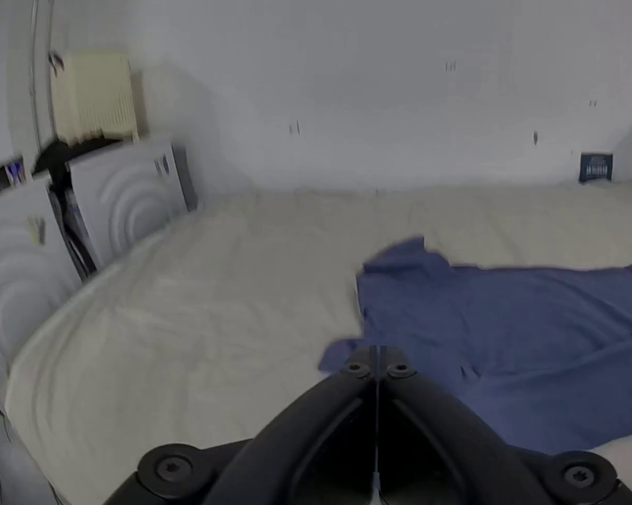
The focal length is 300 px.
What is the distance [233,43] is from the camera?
3.461ft

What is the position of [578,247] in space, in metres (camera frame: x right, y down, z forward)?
(0.564, 0.006, 0.473)

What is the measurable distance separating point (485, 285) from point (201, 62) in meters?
1.43

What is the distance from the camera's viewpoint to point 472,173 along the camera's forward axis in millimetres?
1011

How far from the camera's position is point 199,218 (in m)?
1.03

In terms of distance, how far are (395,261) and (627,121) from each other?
1238 mm

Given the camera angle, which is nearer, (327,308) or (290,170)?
(327,308)

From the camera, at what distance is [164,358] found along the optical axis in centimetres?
45.0

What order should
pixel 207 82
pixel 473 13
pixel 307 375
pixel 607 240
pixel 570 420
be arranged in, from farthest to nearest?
pixel 207 82, pixel 473 13, pixel 607 240, pixel 307 375, pixel 570 420

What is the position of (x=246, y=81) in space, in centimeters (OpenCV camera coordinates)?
(-33.2, -71.3, 112.3)

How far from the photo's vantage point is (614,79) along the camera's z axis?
599 mm

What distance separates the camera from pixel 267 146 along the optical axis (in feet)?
4.05

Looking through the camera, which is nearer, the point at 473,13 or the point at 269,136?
the point at 473,13

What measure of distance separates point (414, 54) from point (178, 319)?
109.6 centimetres

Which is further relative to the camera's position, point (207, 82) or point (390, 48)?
point (207, 82)

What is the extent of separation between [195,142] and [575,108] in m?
1.71

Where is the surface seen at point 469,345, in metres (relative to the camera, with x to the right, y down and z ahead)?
(0.203, 0.135, 0.359)

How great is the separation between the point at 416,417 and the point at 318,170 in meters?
1.21

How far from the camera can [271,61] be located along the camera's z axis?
3.442 feet

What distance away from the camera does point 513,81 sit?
792 mm

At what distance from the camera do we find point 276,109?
114.1 centimetres

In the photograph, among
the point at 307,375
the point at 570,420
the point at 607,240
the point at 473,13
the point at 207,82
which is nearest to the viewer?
the point at 570,420

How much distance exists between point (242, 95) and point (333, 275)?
985 millimetres
